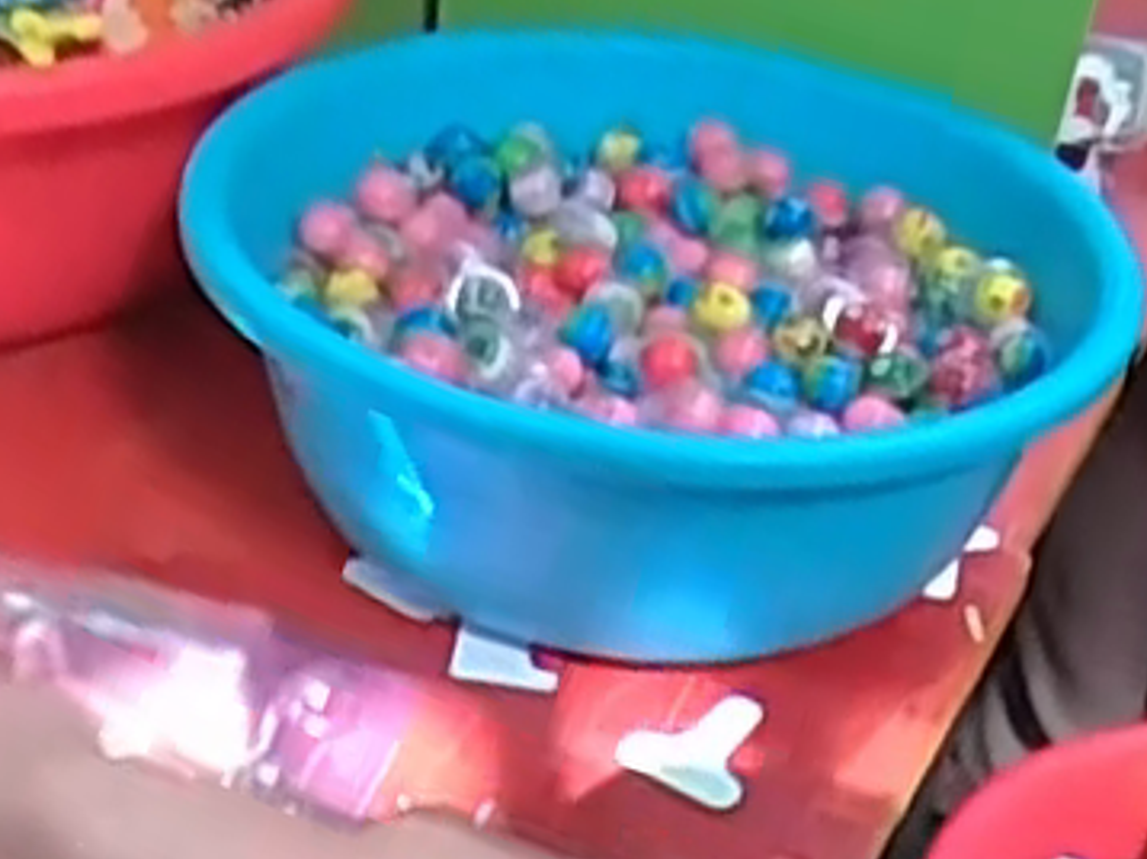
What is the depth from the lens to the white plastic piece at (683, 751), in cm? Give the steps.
Edges: (618, 742), (750, 742)
Physical size across the line of sight ≈ 3.7 cm
Size in pixels = 750 - 618 = 132 px
Focal length ≈ 2000 px
Depth = focal length × physical size / size in pixels = 2000 × 3.7 / 132 = 56.1 cm
